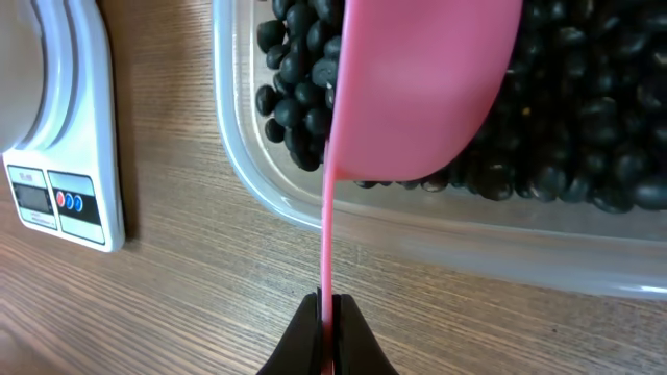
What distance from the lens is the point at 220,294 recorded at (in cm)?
22.9

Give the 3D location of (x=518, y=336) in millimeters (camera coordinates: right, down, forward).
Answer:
(82, 65, 145)

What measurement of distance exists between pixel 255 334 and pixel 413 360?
10.3 cm

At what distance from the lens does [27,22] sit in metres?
0.208

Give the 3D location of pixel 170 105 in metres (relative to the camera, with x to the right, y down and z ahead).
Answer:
(-0.109, -0.055, 0.229)

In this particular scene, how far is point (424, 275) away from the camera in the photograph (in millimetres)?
161

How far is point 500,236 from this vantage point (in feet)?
0.266

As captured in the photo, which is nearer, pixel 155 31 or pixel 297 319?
pixel 297 319

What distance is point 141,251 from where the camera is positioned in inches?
10.47

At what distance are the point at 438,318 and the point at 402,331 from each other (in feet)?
0.067

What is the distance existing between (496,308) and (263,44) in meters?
0.144

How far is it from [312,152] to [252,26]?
0.154ft

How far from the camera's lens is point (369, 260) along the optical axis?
0.174m

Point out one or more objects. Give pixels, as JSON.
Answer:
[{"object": "pink scoop", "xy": [417, 83]}]

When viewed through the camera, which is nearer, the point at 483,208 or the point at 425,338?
the point at 483,208

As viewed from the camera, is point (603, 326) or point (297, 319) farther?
point (603, 326)

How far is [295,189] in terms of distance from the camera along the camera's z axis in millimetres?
107

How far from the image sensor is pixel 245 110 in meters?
0.112
